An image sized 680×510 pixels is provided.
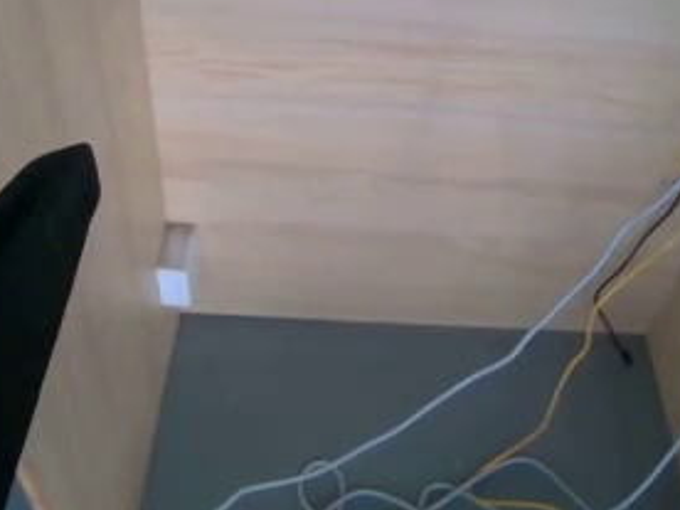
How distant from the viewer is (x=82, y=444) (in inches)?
34.84

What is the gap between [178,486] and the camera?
123.7 centimetres

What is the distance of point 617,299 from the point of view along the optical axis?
1344 millimetres

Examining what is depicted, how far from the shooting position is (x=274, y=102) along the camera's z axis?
3.437 ft

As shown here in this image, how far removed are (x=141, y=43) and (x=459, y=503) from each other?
0.781 metres

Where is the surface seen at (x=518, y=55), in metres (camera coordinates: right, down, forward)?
(0.219, -0.238, 0.993)

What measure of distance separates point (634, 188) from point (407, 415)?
1.585 ft

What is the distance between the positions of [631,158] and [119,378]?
72.1 centimetres

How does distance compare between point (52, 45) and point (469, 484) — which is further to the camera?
point (469, 484)

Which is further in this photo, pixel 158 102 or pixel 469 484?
pixel 469 484

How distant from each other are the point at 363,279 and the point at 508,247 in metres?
0.233

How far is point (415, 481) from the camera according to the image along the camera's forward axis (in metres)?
1.255

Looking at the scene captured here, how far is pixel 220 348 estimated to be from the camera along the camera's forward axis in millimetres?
1362

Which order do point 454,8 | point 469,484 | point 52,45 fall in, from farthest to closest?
point 469,484, point 454,8, point 52,45

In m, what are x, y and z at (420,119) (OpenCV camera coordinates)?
(0.107, -0.171, 1.068)

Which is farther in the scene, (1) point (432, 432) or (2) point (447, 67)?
(1) point (432, 432)

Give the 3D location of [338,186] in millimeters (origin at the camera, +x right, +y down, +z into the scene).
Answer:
(3, -93, 1162)

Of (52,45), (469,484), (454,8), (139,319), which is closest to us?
(52,45)

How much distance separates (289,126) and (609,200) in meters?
0.470

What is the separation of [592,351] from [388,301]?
350 mm

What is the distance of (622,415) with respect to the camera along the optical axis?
1330mm

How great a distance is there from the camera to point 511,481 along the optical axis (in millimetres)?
1261

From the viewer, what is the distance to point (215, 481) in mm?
1244
